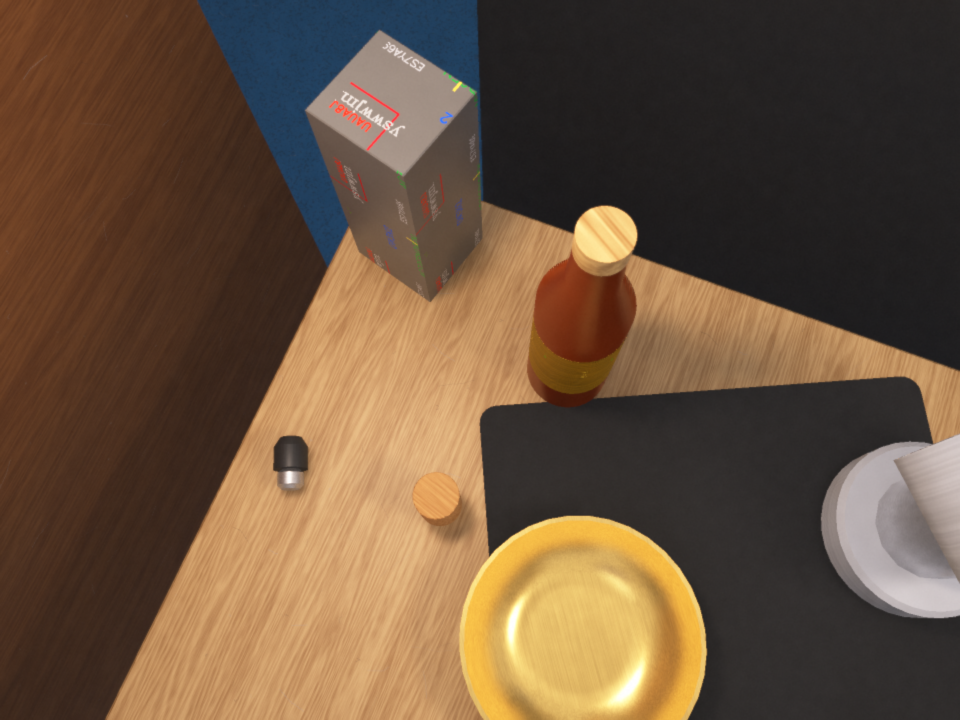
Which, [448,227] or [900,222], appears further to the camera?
[900,222]

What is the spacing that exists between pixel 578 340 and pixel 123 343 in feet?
1.239

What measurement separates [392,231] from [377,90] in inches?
4.14

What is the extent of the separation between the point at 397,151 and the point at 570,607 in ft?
1.063

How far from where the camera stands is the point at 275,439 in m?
0.610

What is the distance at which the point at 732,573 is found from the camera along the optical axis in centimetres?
57.4

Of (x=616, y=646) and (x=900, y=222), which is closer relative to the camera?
(x=616, y=646)

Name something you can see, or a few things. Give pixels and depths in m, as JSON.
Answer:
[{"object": "bowl", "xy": [582, 627], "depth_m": 0.562}, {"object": "plug", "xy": [290, 462], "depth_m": 0.581}]

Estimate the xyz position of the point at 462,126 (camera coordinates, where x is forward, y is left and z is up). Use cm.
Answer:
(48.2, 1.0, 13.7)

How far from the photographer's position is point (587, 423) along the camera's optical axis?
0.608 meters

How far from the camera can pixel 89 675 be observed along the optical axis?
802 mm

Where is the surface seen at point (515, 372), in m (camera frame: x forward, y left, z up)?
(0.622, -0.027, -0.009)

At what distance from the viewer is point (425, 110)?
18.33 inches

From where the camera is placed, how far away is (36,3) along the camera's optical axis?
443 millimetres

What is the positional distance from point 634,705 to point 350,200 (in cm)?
38.3

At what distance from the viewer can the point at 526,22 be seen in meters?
0.808

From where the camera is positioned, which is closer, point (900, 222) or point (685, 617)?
point (685, 617)

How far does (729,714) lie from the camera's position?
54.8 cm
